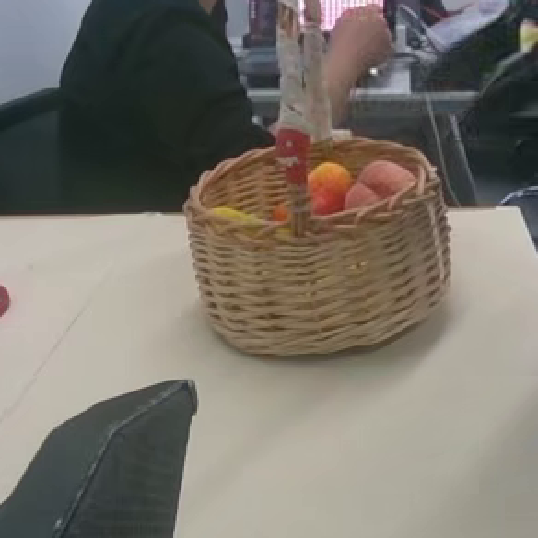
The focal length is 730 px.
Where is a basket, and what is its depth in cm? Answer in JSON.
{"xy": [315, 282], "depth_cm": 49.0}
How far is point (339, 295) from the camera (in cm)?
49.7
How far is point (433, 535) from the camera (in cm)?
38.1
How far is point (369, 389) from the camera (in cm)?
48.3
